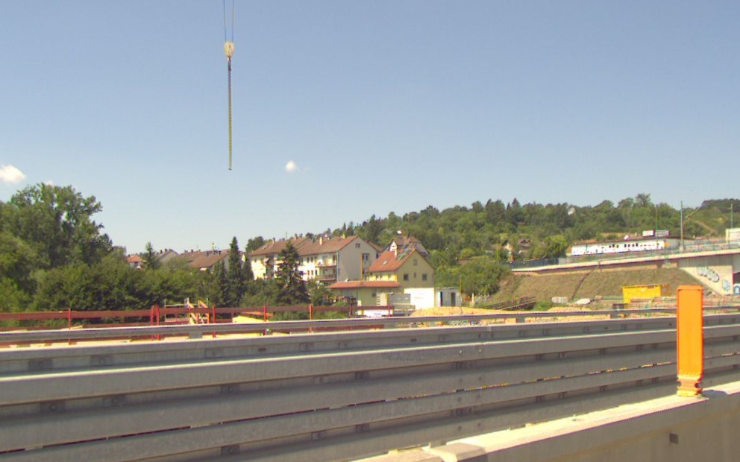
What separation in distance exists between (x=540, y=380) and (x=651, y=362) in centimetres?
185

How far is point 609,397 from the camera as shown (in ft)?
21.6

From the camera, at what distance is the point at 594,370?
645 centimetres

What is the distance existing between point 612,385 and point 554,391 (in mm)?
976

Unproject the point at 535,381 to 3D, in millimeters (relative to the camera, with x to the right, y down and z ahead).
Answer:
(1272, 1131, 5826)

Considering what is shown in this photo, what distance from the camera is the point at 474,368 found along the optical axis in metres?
5.35

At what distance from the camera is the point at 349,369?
4.55 m

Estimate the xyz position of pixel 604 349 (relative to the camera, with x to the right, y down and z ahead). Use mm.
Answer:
(2044, 1017, 6692)

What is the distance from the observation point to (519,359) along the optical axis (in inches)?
229

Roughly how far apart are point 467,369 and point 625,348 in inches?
92.1

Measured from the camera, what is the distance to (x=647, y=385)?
7.10 m

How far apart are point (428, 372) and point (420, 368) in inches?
2.4

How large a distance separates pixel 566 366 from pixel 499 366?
89 cm

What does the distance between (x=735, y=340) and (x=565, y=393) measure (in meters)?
3.39

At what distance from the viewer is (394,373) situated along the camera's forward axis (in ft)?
15.8

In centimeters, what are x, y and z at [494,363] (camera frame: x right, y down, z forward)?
(92, 95, 557)

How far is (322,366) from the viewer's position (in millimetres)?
4286

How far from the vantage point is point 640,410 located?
8.54m
